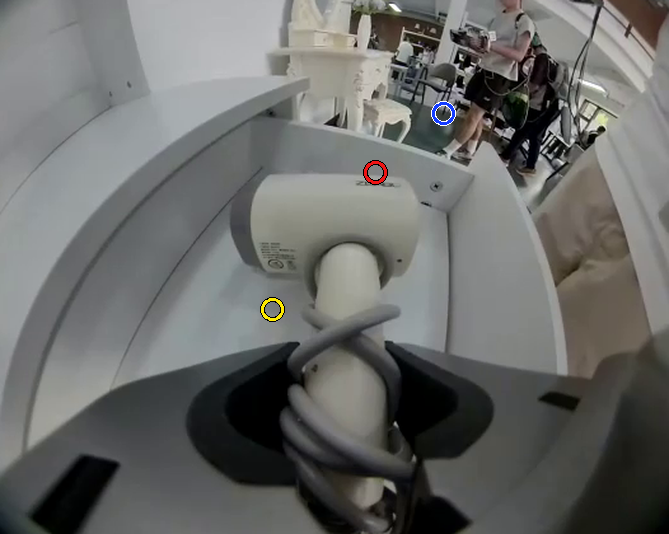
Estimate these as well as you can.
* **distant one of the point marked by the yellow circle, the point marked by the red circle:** the point marked by the red circle
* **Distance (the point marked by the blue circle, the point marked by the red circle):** 3.94 m
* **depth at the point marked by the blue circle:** 2.52 m
